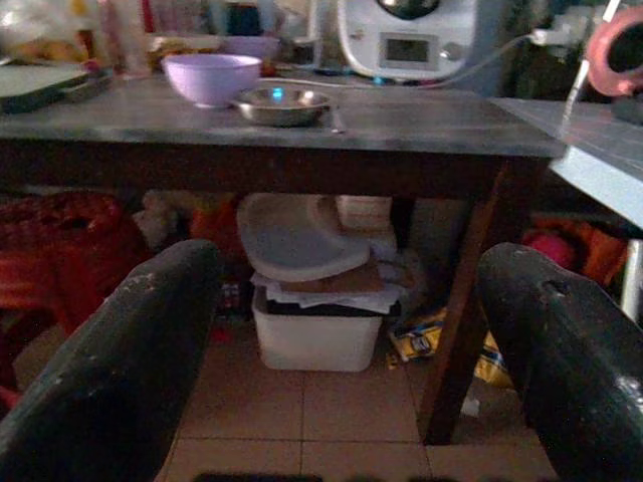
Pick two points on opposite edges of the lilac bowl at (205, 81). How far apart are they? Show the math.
True span ~ 12.0 cm
Edges: (169, 81), (256, 81)
Span in pixels = 256 - 169 = 87 px
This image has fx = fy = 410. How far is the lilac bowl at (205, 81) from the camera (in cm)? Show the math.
Depth = focal length * true span / span in pixels = 410 * 12.0 / 87 = 56.6 cm
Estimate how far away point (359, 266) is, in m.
1.032
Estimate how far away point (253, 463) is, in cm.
87.6
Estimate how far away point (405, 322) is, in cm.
107.3
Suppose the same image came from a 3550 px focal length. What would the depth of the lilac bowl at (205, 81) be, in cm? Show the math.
Depth = focal length * true span / span in pixels = 3550 * 12.0 / 87 = 489.7 cm
